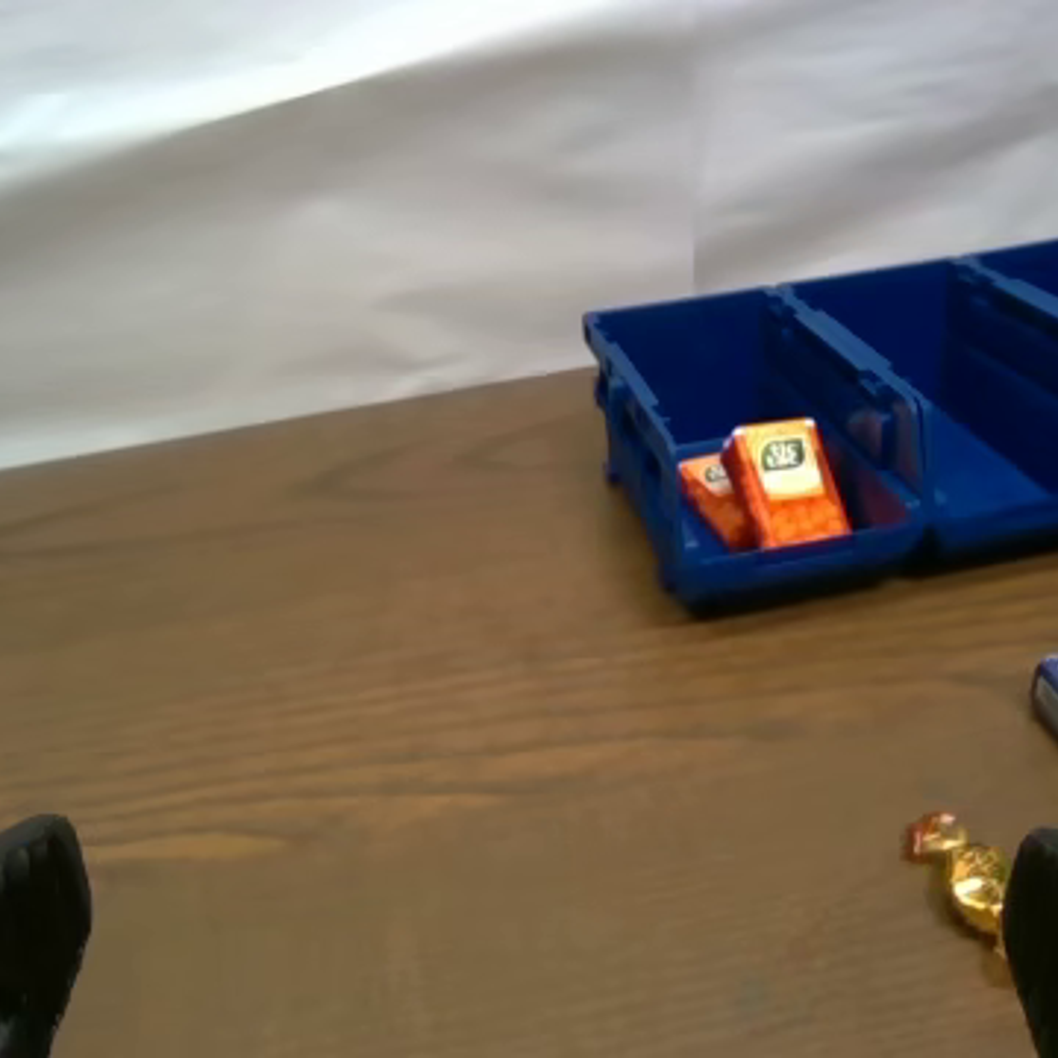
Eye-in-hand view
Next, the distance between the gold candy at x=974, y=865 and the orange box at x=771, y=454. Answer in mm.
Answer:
The straight-line distance between the gold candy at x=974, y=865 and the orange box at x=771, y=454 is 183 mm.
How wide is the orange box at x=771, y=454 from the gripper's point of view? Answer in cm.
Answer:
The span of the orange box at x=771, y=454 from edge to edge is 3.8 cm.
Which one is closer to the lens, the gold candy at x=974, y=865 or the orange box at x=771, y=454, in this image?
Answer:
Of the two, the gold candy at x=974, y=865 and the orange box at x=771, y=454, the one nearest the camera is the gold candy.
